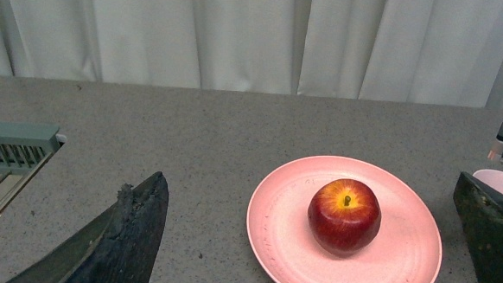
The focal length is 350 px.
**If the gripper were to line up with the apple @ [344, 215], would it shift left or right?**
Pretty sure it's right.

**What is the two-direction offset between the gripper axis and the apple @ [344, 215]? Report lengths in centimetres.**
Aligning the claw with the apple @ [344, 215] in the gripper's own frame takes 6.2 centimetres to the right and 20.0 centimetres down.

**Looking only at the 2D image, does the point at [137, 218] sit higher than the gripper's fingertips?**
No.

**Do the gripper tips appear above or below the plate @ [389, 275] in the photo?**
The gripper tips appear above the plate @ [389, 275] in the photo.

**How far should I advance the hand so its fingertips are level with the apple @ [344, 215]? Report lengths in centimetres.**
18.5 centimetres along the approach axis.

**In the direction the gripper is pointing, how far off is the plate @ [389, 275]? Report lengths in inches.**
Around 6.4 inches to go.

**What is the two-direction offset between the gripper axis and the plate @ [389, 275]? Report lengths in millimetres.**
Go 115 millimetres to the right and 271 millimetres down.

